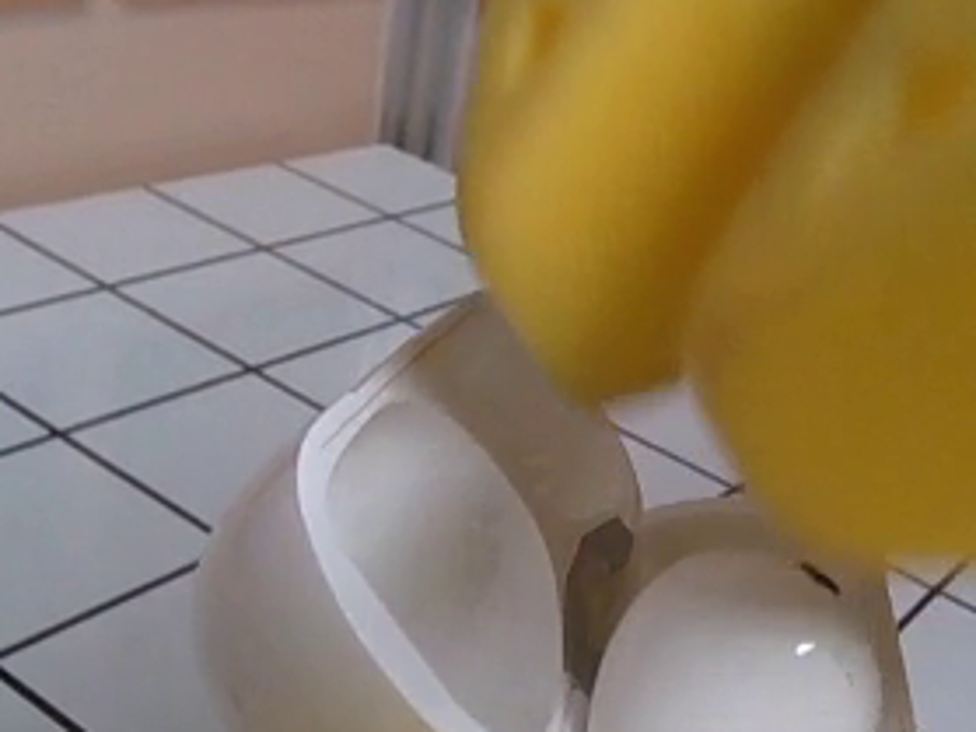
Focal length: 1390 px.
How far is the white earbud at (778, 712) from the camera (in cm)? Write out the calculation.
True size ≈ 1.6 cm
Endpoints: (592, 712), (879, 712)
Size in the image = 879 − 592 = 287 px
Depth = focal length × true size / size in the image = 1390 × 1.6 / 287 = 7.7 cm
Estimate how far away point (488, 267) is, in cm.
7.5
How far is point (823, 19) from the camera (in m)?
0.075
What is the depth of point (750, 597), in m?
0.078
